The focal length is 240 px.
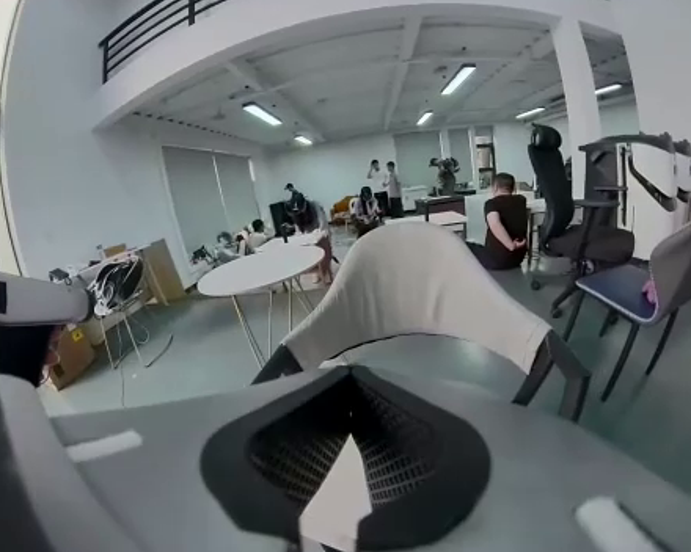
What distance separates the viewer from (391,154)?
481.4 cm

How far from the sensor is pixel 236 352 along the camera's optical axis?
5.021 ft

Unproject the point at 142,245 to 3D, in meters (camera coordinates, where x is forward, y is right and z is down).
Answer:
(2.811, -2.899, -0.368)

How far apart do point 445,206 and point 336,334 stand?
3.500 m

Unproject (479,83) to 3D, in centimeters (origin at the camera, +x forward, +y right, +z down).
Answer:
(313.7, 244.4, -348.0)

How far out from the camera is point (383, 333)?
0.562 metres

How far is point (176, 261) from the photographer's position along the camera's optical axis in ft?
11.417

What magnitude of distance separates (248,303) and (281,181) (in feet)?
13.271

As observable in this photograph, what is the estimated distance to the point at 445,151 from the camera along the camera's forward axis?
4619mm

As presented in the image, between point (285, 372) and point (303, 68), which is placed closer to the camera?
point (285, 372)

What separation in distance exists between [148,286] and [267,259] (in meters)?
2.913

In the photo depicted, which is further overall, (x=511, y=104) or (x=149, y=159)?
(x=511, y=104)

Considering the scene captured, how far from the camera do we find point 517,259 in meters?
1.728

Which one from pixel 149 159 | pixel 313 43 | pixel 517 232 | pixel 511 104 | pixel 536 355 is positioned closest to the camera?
pixel 536 355

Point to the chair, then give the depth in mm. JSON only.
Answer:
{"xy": [412, 287], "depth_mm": 534}

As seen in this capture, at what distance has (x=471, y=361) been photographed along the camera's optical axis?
3.491ft

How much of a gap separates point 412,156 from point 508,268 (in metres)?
3.997

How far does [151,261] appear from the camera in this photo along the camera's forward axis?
2.816 meters
